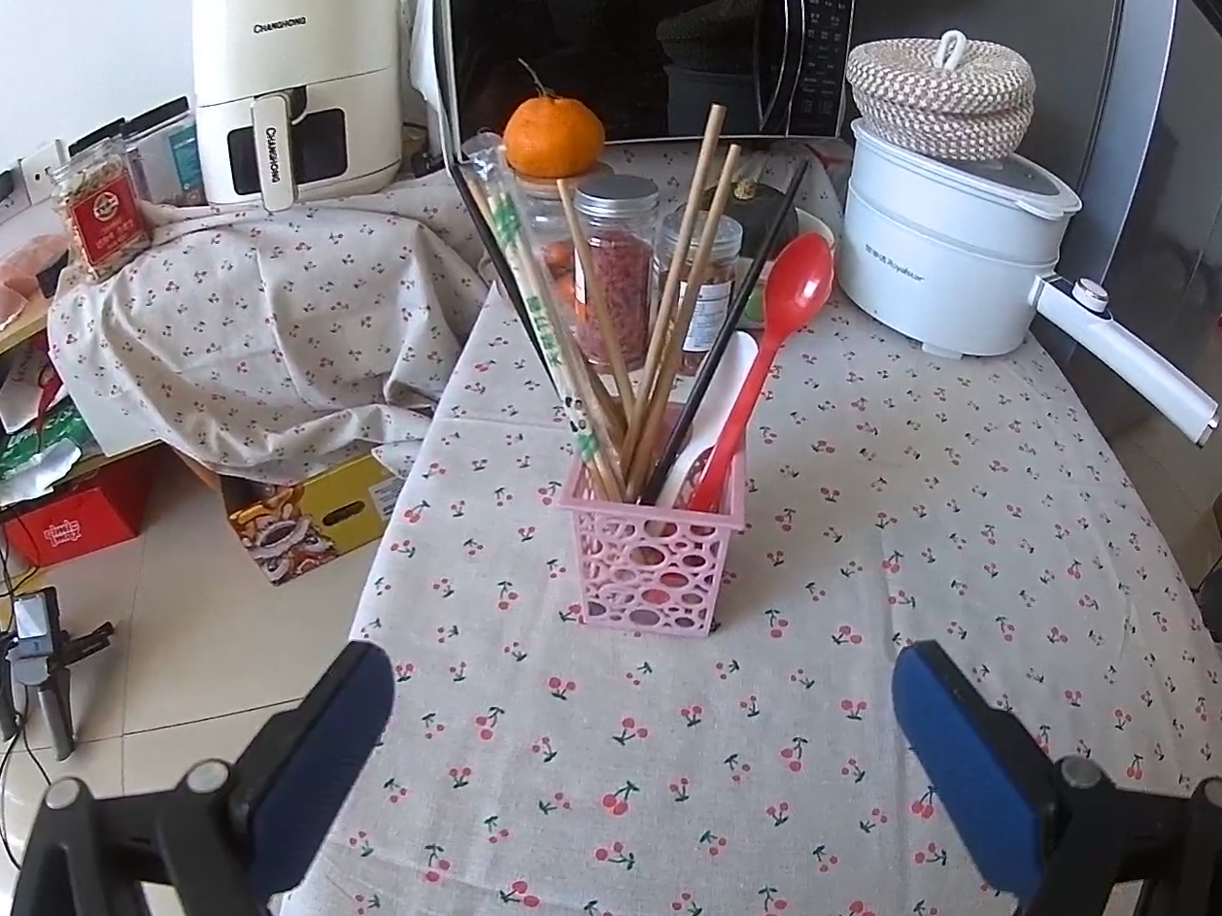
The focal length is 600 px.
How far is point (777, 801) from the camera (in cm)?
24.8
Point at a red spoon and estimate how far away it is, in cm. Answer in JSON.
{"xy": [798, 288], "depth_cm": 24.3}
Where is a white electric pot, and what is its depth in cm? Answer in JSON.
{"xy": [949, 252], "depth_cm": 43.0}
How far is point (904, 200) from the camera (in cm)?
43.2
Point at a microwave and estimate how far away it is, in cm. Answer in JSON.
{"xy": [653, 19], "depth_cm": 46.2}
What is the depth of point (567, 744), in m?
0.269
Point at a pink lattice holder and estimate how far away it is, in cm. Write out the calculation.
Pixel: (653, 567)
Opposite edges: (577, 551), (729, 544)
Apparent size = sqrt((729 - 577)**2 + (551 - 544)**2) = 152 px
Real size ~ 6.9 cm
Distance from the camera = focal length * real size / apparent size = 600 * 6.9 / 152 = 27.2 cm
